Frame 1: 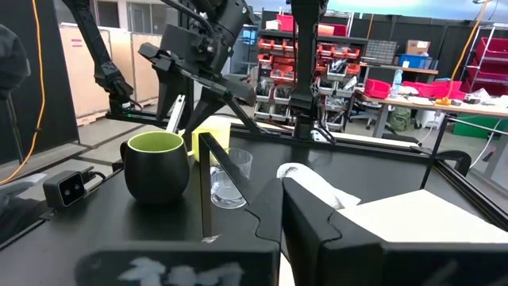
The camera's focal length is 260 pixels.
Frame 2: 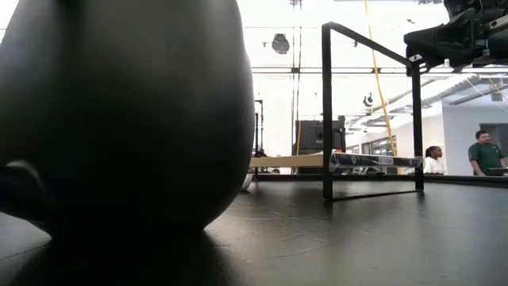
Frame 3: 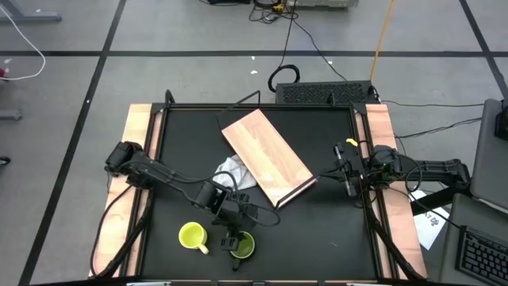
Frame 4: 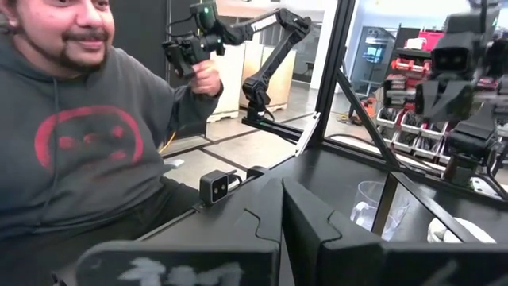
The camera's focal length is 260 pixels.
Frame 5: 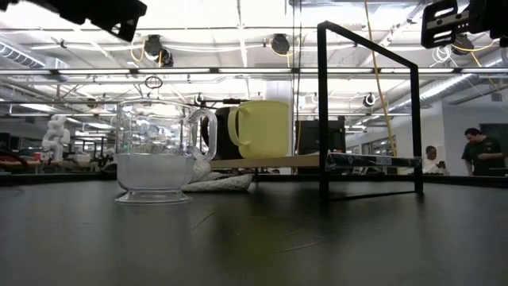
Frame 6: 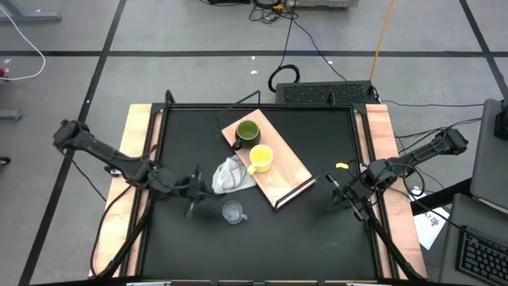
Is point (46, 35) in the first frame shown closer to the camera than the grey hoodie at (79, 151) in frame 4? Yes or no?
No
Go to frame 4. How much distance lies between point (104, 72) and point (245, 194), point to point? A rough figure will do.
0.4 m
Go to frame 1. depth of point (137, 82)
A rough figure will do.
3.4 m
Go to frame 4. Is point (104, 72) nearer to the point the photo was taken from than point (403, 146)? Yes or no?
Yes
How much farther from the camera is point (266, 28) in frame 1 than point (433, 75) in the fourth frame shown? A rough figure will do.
1.8 m
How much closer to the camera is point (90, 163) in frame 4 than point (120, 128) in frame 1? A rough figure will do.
2.5 m
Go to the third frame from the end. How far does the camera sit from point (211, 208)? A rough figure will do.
0.4 m
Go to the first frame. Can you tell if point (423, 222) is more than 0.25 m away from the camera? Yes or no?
Yes
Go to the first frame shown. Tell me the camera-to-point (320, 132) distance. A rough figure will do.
0.8 m
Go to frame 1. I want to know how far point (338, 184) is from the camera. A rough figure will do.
0.5 m
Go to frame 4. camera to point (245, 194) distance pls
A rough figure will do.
0.5 m
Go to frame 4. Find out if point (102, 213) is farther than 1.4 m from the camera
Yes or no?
No
